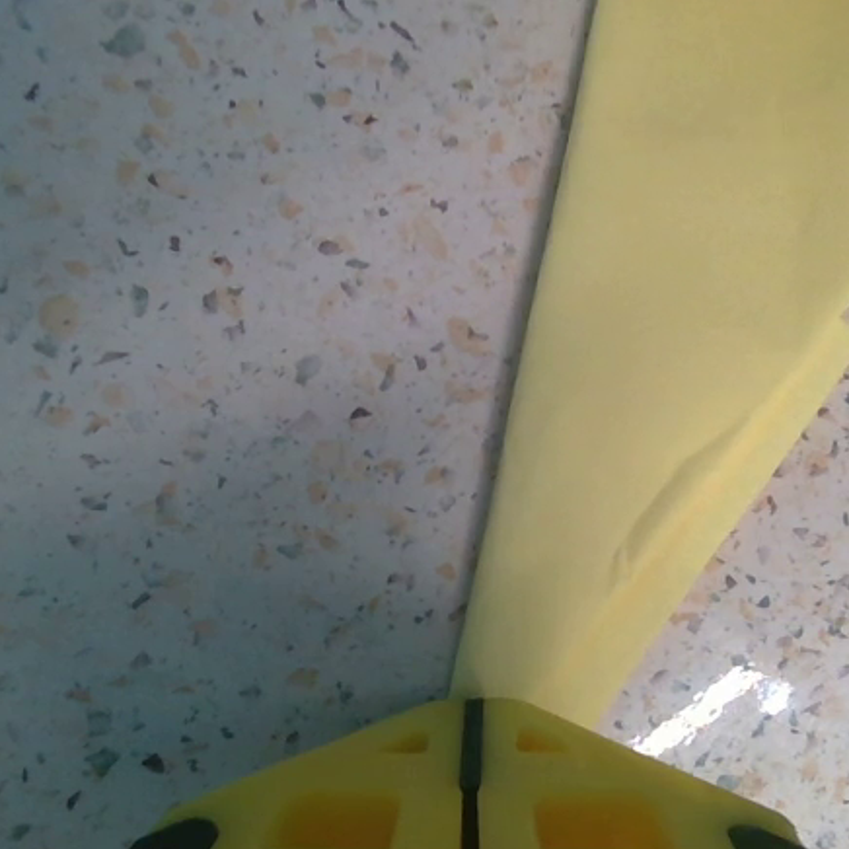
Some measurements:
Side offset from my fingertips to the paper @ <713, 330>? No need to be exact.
Right 3 centimetres.

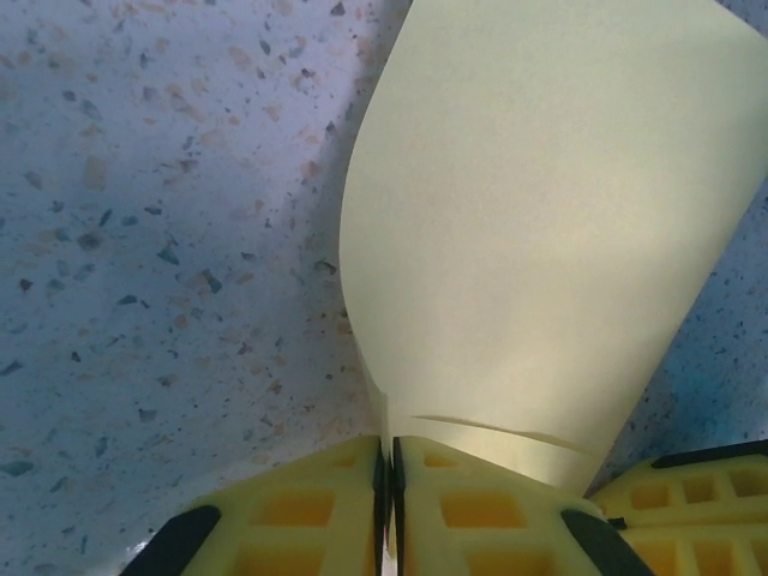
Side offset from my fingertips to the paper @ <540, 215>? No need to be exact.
Right 4 centimetres.

